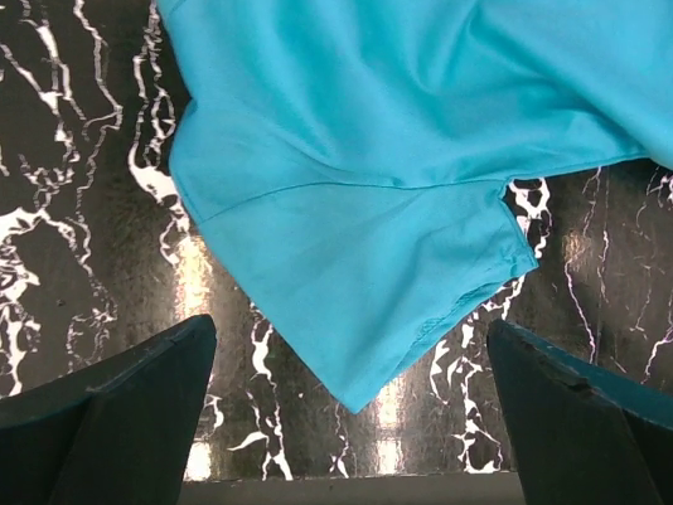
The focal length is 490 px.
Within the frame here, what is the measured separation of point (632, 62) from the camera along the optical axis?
0.934 feet

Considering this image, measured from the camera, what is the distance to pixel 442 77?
283 millimetres

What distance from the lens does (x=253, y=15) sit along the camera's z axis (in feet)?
0.860

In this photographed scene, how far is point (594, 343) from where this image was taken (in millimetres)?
299

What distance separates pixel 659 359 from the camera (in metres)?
0.302

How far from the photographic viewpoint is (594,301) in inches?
11.74

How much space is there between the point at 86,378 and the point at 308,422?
8.28 inches

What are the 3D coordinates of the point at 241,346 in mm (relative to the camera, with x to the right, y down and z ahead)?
(-55, 55, 286)

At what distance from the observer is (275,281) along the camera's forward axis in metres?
0.282

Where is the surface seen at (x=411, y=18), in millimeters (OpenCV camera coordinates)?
(42, -132, 279)

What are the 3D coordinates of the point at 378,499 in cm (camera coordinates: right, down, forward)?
(2.6, 15.3, 29.6)

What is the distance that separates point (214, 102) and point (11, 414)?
19.5 cm

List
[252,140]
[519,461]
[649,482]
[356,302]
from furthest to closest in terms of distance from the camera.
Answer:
[356,302]
[252,140]
[519,461]
[649,482]

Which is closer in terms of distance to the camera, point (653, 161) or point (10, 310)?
point (10, 310)

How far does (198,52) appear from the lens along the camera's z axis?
9.70 inches

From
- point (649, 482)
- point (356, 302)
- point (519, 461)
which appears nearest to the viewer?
point (649, 482)

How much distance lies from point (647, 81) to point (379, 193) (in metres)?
0.174

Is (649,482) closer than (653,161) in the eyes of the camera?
Yes

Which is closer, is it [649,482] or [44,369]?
[649,482]

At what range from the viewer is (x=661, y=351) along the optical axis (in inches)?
11.90

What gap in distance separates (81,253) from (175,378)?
0.629 feet

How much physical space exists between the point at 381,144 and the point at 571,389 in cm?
18.8

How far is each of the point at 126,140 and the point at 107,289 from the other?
0.275 ft
